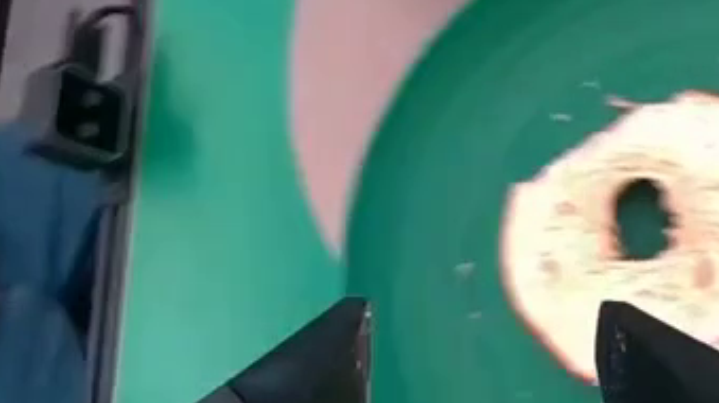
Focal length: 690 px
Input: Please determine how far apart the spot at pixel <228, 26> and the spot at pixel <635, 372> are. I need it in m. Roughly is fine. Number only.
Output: 0.34
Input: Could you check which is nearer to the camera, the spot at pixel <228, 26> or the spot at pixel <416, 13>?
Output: spot at pixel <416, 13>
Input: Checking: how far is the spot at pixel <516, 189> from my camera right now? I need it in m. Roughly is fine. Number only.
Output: 0.24
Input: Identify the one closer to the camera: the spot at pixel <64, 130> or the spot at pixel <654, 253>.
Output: spot at pixel <654, 253>
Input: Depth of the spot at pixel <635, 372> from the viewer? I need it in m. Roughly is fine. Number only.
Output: 0.09
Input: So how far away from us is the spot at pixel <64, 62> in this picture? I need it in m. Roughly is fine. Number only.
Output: 0.38
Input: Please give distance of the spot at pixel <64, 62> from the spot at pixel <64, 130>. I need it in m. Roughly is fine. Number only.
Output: 0.04
